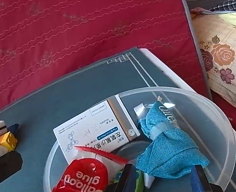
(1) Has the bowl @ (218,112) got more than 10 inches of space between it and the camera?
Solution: no
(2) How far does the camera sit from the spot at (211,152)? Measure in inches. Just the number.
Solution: 7
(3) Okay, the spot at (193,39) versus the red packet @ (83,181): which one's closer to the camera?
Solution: red packet @ (83,181)
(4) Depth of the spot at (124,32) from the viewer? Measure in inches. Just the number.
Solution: 27
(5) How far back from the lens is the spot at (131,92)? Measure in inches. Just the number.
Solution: 11
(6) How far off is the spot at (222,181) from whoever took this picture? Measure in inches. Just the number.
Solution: 4
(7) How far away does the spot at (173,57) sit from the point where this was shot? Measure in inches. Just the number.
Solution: 28
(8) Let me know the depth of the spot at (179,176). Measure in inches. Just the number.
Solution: 6
